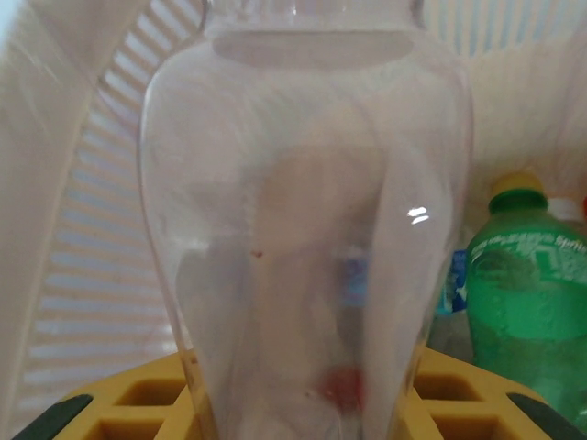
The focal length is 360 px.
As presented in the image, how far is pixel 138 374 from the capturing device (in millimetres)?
75

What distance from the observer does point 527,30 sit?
0.125 m

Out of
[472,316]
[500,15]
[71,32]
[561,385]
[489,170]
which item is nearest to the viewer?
[71,32]

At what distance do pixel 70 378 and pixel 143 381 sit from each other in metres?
0.029

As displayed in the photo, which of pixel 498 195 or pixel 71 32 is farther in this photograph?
pixel 498 195

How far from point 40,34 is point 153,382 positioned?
85mm

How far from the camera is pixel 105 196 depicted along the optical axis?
102 mm

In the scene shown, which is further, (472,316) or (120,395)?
(472,316)

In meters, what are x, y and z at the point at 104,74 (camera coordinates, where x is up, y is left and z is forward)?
(0.039, 0.049, 0.095)

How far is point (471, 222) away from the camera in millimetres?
243

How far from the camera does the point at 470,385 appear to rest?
0.072 metres

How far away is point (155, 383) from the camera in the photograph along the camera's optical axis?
74 millimetres

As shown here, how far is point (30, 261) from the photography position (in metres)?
0.083

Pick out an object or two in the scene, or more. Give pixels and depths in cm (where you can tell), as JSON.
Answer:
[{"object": "green bottle", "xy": [532, 303], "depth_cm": 16.3}, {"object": "clear bottle", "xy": [303, 230]}]

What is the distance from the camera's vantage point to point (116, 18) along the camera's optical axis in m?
0.095

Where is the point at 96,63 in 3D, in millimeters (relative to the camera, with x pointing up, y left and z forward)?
(41, 50, 93)

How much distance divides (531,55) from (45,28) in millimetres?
159

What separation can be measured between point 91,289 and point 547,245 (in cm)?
19.4
